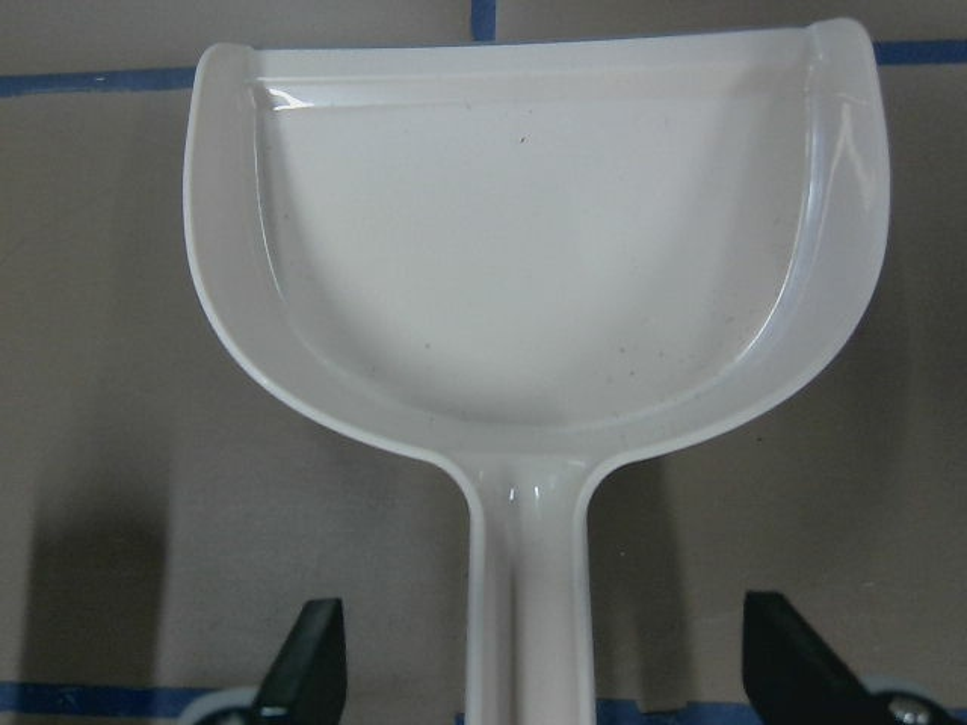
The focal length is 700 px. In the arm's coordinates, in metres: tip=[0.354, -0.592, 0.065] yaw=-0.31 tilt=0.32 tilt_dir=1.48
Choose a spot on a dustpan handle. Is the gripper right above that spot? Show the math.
Dustpan handle: pixel (522, 604)
Going straight down, the gripper lands at: (540, 602)
Offset right in the picture ~ -0.005 m
Offset up in the picture ~ -0.001 m
Picture right, in the arm's axes = (cos(yaw), sin(yaw)) = (cos(-0.31), sin(-0.31)) = (0.952, -0.305)
Picture up, in the arm's axes = (-sin(yaw), cos(yaw)) = (0.305, 0.952)
Move = offset right * picture right + offset up * picture up = -0.005 * (0.952, -0.305) + (-0.001) * (0.305, 0.952) = (-0.005, 0.001) m
New position = tip + move = (0.354, -0.592) + (-0.005, 0.001) = (0.349, -0.591) m
Length of the move = sqrt((-0.005)**2 + 0.001**2) = 0.005 m
Lined up (within 0.02 m)? 0.005 < 0.02, so yes
